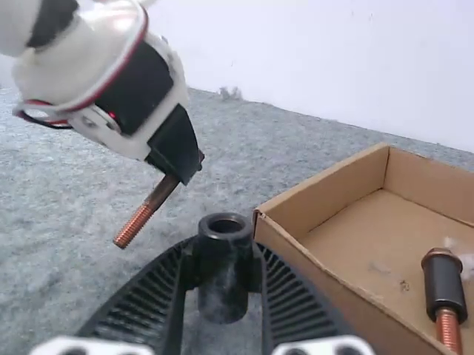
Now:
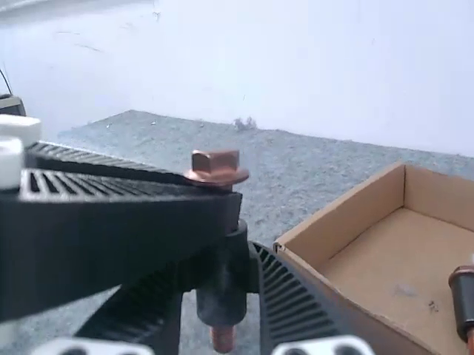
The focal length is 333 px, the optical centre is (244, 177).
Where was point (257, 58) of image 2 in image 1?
[249, 24]
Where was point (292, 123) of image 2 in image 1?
[279, 97]
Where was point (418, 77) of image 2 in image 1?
[410, 61]
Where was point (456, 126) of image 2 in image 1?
[441, 114]
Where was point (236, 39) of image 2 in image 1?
[229, 1]
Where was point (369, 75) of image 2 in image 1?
[362, 55]
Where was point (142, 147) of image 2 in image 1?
hidden
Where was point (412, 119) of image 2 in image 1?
[398, 104]
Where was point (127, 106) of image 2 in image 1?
hidden
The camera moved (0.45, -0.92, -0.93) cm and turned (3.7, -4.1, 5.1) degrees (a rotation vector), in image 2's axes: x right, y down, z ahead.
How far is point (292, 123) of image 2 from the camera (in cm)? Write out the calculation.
In image 1: (279, 97)
Lens distortion: small
With the camera's turn undone = (279, 97) rotated by (-3.7, 4.1, -5.1) degrees = (296, 115)
Disparity in y = 115 - 123 = -8 px, too small to triangulate
Depth by eye ≈ 46.9 cm
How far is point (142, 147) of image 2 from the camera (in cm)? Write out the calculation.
In image 1: hidden, so can't triangulate
Depth by eye ≈ 48.6 cm
